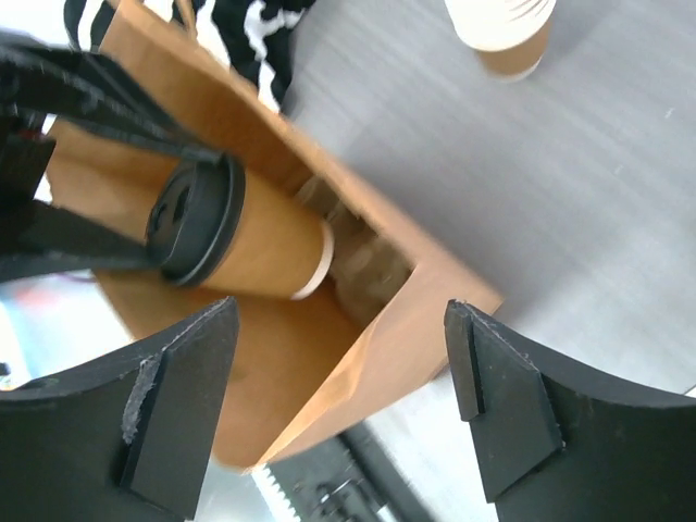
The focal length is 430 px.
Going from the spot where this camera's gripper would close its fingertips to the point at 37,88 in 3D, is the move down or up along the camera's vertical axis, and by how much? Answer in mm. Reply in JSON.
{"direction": "up", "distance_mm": 82}

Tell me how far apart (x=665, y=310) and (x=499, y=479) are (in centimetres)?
37.1

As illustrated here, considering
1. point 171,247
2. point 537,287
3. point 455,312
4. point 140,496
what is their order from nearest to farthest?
point 140,496 → point 455,312 → point 171,247 → point 537,287

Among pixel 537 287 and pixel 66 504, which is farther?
pixel 537 287

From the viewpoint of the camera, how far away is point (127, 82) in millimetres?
224

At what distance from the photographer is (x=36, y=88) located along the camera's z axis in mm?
155

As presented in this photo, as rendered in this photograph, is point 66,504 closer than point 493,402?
Yes

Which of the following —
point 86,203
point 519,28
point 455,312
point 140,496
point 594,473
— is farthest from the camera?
point 519,28

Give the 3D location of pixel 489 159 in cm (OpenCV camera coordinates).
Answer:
(15.2, -11.0, 46.0)

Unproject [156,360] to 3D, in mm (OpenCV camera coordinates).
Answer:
(-41, 21, 90)

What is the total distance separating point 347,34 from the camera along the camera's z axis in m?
0.554

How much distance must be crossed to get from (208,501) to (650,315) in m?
0.571

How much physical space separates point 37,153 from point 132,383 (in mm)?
197

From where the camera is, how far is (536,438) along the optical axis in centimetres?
8.3

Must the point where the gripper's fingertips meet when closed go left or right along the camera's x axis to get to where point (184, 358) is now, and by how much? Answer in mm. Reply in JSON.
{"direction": "left", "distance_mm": 38}

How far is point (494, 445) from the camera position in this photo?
106 mm

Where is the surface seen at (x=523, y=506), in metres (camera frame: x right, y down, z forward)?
(0.037, 0.052, 0.089)

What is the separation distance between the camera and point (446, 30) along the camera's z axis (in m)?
0.496

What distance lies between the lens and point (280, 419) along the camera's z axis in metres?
0.236

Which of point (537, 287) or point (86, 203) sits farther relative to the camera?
point (537, 287)

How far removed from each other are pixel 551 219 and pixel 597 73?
0.501 ft

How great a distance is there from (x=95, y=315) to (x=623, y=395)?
2.615 feet

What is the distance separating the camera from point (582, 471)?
67 millimetres

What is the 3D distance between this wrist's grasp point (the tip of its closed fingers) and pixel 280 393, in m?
0.129

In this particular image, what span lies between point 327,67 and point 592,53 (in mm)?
310

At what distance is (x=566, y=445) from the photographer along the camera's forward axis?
7.1cm

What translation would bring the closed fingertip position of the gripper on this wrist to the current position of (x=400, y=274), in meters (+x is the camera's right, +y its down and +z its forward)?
(0.060, -0.002, 0.326)
